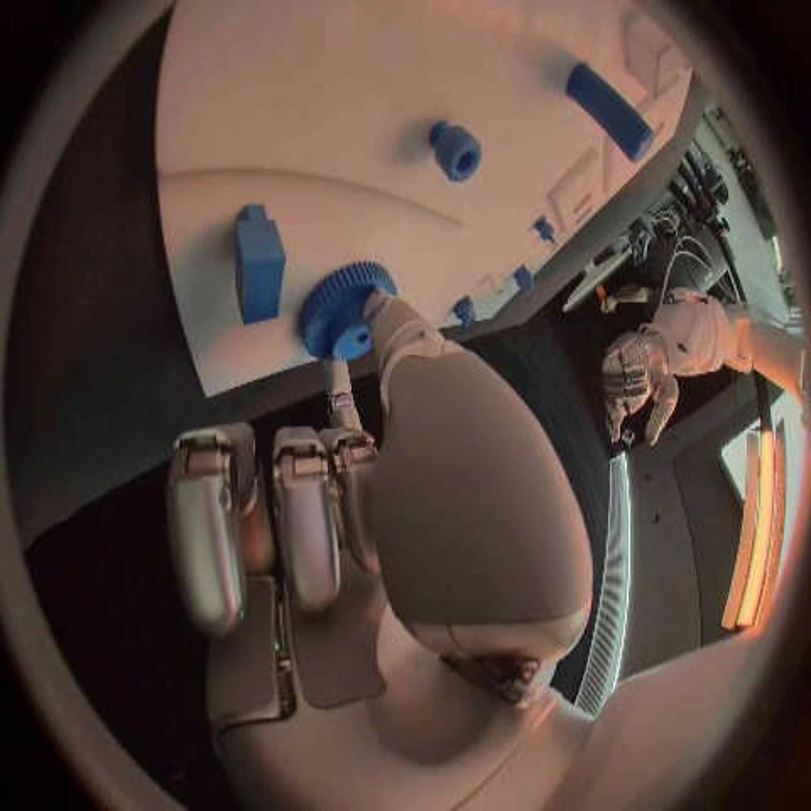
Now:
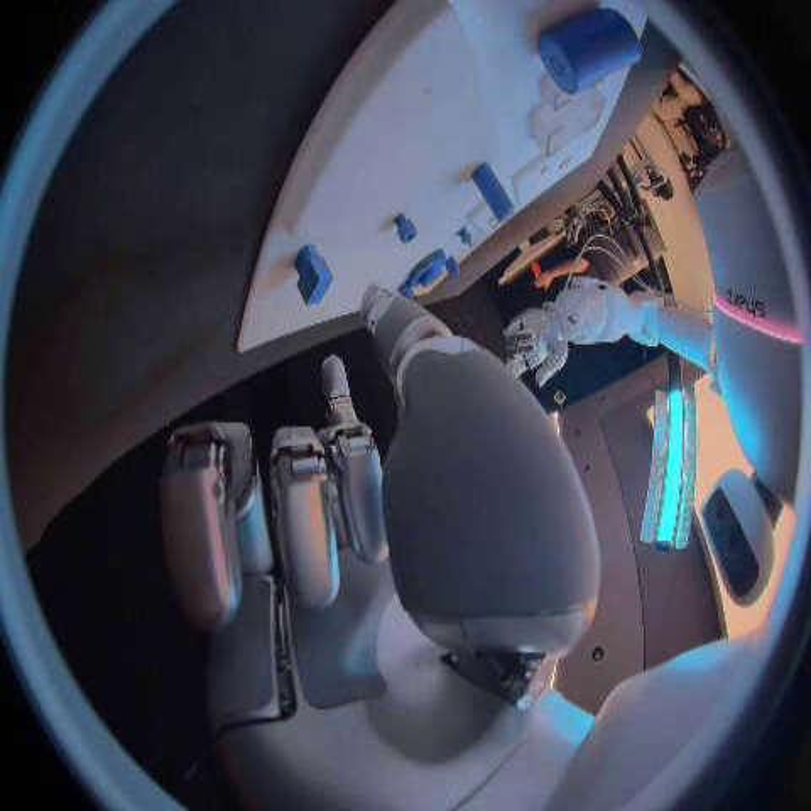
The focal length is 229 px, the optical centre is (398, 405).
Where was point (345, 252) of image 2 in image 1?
[343, 226]
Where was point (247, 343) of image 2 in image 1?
[211, 389]
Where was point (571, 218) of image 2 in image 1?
[637, 233]
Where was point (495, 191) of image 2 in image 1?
[615, 99]
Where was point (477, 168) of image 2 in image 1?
[571, 67]
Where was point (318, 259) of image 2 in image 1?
[263, 227]
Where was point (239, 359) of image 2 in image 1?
[220, 403]
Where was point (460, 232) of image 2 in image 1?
[538, 224]
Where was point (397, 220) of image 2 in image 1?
[434, 139]
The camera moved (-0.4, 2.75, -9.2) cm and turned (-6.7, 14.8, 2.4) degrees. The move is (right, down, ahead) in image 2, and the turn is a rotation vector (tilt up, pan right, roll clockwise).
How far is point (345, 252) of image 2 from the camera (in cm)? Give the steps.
In image 1: (343, 226)
Lens distortion: too large to triangulate
Depth: about 15.8 cm
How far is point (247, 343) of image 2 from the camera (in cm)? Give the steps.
In image 1: (211, 389)
Lens distortion: too large to triangulate
Depth: about 17.0 cm
